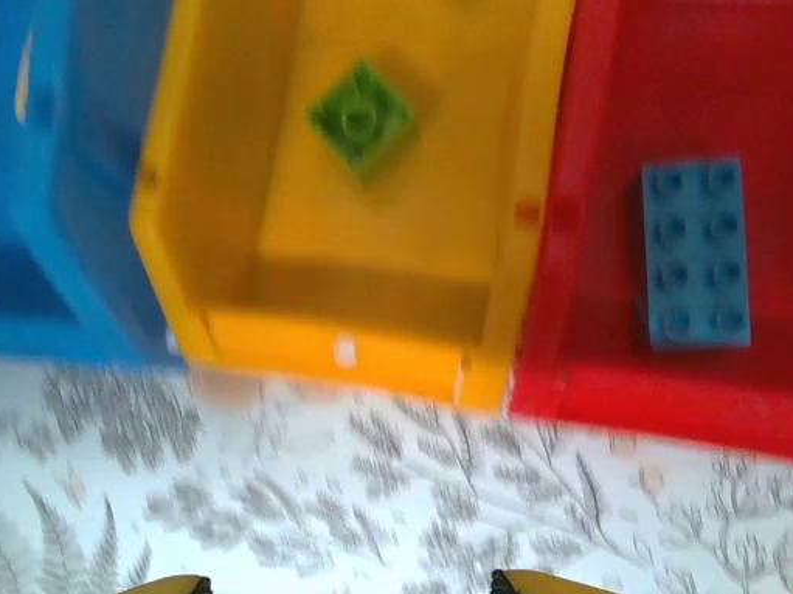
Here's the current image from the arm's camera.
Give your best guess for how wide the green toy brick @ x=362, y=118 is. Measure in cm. 3.1 centimetres
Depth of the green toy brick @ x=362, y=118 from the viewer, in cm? 22.9 centimetres
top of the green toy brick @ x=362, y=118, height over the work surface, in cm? 2.7 centimetres
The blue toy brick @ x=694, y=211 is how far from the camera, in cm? 20.2 centimetres
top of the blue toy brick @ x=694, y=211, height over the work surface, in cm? 2.7 centimetres
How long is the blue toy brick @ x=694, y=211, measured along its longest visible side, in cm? 6.3 centimetres
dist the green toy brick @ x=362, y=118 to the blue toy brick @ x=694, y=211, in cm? 12.2 centimetres
